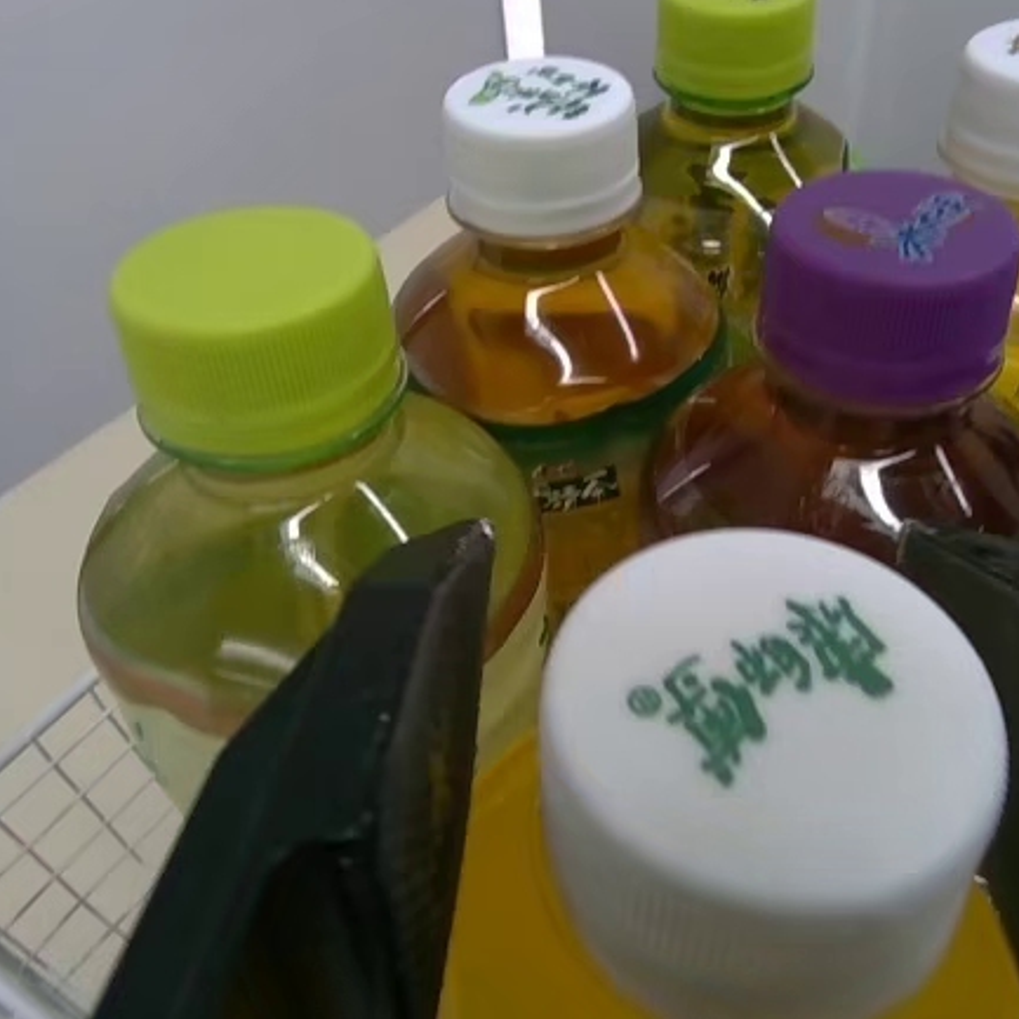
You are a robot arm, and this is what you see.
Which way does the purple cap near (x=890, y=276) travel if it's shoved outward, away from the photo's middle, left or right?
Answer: right
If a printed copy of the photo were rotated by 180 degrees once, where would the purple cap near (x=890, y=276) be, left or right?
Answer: left
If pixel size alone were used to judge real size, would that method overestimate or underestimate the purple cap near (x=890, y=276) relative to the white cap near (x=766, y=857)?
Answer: underestimate
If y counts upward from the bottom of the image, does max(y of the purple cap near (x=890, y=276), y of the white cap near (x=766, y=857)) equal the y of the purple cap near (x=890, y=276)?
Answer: yes
